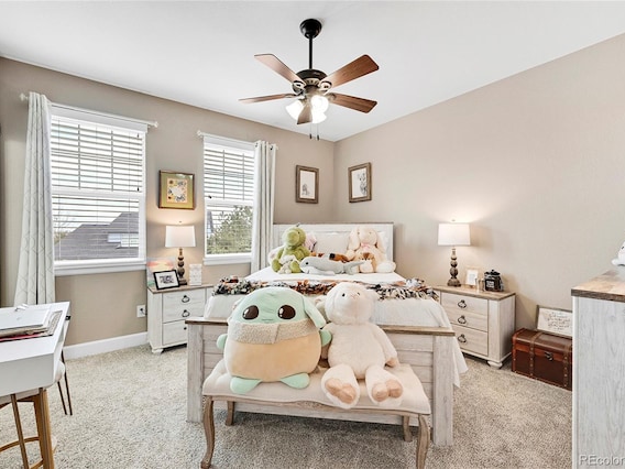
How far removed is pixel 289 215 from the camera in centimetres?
427

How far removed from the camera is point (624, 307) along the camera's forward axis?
113 centimetres

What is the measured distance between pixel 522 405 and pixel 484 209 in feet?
5.77

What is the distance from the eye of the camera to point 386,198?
4000mm

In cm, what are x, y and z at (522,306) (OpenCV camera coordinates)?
(195, 68, 285)

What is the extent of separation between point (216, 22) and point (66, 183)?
2016 millimetres

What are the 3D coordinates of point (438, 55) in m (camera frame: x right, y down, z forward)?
(1.04, -1.49, 2.49)

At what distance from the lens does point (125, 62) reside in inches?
97.2

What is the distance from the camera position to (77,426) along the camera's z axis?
5.67ft

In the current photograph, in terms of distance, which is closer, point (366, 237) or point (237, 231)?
point (366, 237)

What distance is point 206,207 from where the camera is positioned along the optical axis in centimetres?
350

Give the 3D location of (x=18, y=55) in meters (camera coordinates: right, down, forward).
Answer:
(-2.46, -1.49, 2.32)

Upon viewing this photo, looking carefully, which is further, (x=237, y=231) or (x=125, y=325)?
(x=237, y=231)

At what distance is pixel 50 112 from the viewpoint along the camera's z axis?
2501mm

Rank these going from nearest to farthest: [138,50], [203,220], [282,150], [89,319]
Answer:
[138,50] → [89,319] → [203,220] → [282,150]

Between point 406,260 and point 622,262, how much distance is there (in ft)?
6.64

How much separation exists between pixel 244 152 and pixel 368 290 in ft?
9.17

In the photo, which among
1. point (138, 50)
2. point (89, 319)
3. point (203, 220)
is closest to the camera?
point (138, 50)

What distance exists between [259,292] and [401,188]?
2859 mm

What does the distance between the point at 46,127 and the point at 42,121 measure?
5 centimetres

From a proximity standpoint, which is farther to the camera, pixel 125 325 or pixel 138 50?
pixel 125 325

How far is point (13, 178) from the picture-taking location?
2.39m

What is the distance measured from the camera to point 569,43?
7.89 ft
